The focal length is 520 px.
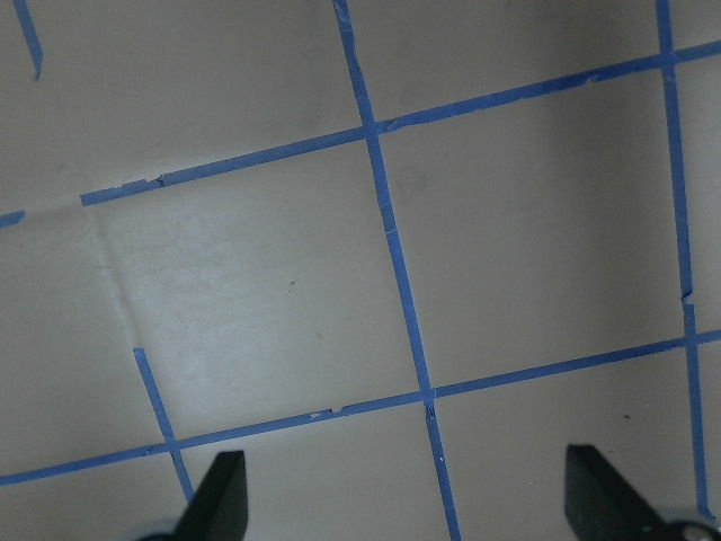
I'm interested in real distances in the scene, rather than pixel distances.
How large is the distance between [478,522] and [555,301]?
0.23m

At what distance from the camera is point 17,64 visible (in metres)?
0.41

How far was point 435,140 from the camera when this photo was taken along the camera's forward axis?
0.42 m

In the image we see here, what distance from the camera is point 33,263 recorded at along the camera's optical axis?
0.46 meters

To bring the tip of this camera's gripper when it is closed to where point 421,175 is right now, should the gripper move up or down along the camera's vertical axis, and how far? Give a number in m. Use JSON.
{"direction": "up", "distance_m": 0.136}

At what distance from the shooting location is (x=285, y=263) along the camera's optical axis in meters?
0.45

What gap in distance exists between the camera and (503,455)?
19.39 inches

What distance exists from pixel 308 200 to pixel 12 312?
11.24 inches

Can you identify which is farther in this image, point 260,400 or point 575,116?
point 260,400

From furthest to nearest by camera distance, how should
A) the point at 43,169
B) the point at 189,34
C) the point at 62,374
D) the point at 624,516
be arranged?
the point at 62,374 > the point at 43,169 > the point at 189,34 > the point at 624,516

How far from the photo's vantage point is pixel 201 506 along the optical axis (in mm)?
116

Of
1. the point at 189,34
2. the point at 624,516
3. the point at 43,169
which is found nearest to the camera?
the point at 624,516

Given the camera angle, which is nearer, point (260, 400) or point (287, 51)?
point (287, 51)

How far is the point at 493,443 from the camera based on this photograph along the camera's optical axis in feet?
1.60

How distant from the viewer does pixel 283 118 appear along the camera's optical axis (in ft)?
1.38

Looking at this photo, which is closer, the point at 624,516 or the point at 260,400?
the point at 624,516

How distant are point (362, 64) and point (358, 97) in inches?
0.96

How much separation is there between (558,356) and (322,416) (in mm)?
220

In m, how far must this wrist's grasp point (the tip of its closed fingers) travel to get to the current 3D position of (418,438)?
0.35

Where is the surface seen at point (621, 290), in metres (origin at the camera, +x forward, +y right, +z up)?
(0.451, 0.223, -0.017)

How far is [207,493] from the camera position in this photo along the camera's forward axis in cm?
12.2

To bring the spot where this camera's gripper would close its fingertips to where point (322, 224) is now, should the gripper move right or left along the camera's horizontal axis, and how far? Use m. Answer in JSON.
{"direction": "left", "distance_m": 0.046}

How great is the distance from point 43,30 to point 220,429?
36.7 centimetres

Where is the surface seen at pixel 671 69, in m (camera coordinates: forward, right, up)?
(0.407, 0.241, 0.157)

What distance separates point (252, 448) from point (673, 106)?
467mm

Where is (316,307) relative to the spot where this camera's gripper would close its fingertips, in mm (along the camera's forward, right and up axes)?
(300, -53, 26)

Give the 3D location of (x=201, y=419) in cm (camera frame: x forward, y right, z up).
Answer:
(48.9, -15.1, -13.9)
